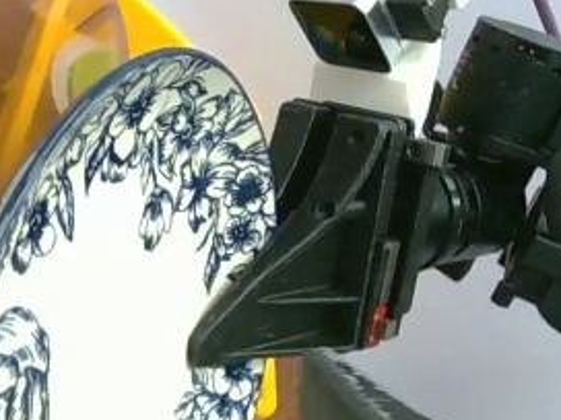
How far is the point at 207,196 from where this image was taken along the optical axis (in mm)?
297

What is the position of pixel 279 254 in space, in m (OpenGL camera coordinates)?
(-0.001, -0.018, -0.325)

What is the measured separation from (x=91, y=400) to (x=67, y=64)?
0.262 metres

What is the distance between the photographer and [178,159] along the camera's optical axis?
0.271 m

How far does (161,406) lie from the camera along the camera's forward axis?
11.57 inches

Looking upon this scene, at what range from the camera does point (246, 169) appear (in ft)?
1.002

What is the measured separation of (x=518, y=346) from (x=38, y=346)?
64.8 centimetres

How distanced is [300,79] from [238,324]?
550 mm

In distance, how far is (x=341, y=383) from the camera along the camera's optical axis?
12.3cm

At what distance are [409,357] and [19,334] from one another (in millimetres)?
665

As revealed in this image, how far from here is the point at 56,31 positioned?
0.480 metres

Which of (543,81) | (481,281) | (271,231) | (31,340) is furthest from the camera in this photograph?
(481,281)

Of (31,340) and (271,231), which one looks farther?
(271,231)

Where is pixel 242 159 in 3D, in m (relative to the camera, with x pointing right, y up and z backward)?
(-0.015, 0.019, -0.300)

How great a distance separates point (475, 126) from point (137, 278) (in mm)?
203

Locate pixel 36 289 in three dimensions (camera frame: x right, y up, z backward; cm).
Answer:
(-6.4, -2.1, -20.2)

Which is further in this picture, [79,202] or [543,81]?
[543,81]

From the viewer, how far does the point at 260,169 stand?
1.018 feet

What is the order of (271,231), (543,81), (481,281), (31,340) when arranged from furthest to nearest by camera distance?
(481,281) > (543,81) > (271,231) > (31,340)

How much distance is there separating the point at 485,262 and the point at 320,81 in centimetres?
45.0

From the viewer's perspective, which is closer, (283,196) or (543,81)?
(283,196)

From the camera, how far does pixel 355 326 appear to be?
1.147ft

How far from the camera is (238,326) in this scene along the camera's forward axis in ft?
1.044
